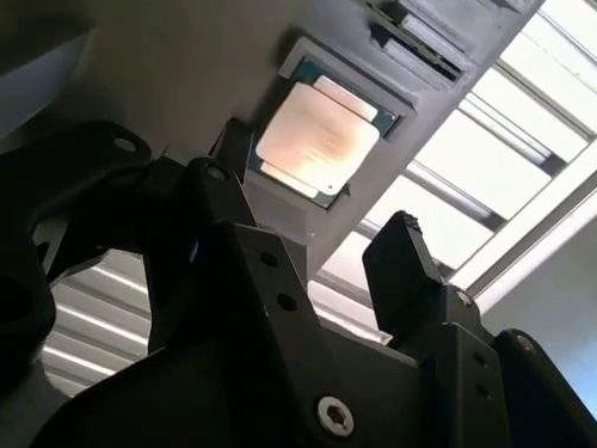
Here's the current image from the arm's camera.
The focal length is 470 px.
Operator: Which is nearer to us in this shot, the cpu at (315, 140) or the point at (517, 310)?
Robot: The cpu at (315, 140).
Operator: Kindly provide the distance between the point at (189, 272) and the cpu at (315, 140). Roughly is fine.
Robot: 112 mm.
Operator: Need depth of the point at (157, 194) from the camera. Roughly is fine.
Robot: 106 mm.
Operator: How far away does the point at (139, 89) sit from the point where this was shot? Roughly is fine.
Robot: 196 mm.
